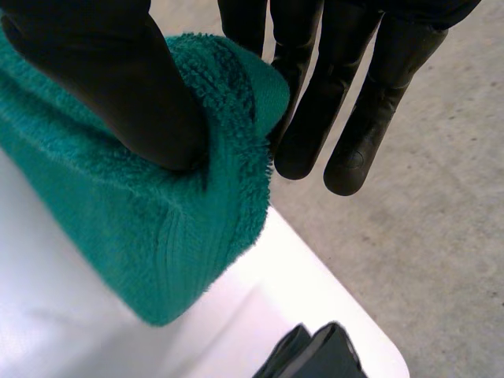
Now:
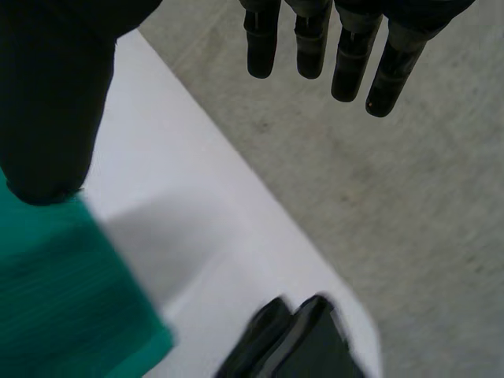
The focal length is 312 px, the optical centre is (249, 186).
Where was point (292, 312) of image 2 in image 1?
[311, 336]
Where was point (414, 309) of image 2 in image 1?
[445, 344]
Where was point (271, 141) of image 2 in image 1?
[296, 190]
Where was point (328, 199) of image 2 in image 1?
[351, 240]
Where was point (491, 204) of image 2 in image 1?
out of view
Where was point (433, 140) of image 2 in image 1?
[441, 184]
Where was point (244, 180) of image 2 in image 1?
[274, 226]
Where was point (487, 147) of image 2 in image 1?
[492, 188]
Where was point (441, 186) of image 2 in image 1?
[454, 224]
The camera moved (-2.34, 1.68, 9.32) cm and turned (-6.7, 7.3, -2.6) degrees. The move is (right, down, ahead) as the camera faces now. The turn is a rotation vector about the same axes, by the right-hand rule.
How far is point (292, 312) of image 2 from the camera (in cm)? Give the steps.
In image 1: (311, 336)
Lens distortion: small
Without the rotation = (311, 336) rotated by (6.7, -7.3, 2.6) degrees = (263, 293)
Shift in x = 263 − 292 = -29 px
Pixels from centre = 263 − 249 = 14 px
Depth = (focal length × move right − pixels from centre × move ahead) / shift = (312 × (-2.34) − 14 × 9.32) / (-29) = (-730.08 − 130.48) / (-29) = -860.56 / (-29) = 29.7 cm
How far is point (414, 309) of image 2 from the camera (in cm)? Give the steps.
In image 1: (445, 344)
Lens distortion: small
Without the rotation = (445, 344) rotated by (6.7, -7.3, 2.6) degrees = (380, 299)
Shift in x = 380 − 414 = -34 px
Pixels from centre = 380 − 249 = 131 px
Depth = (focal length × move right − pixels from centre × move ahead) / shift = (312 × (-2.34) − 131 × 9.32) / (-34) = (-730.08 − 1220.92) / (-34) = -1951 / (-34) = 57.4 cm
